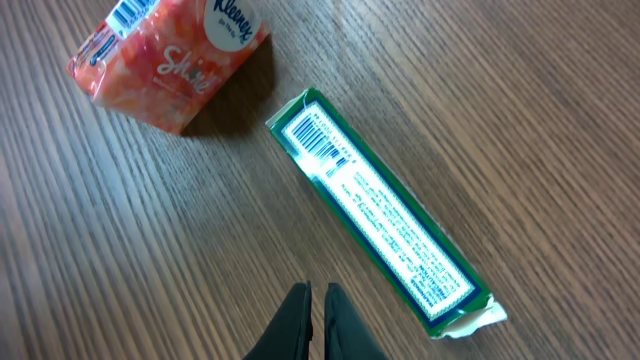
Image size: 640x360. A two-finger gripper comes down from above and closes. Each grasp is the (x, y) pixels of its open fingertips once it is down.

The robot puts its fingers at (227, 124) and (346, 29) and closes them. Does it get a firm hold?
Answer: No

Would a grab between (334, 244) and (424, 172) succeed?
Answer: Yes

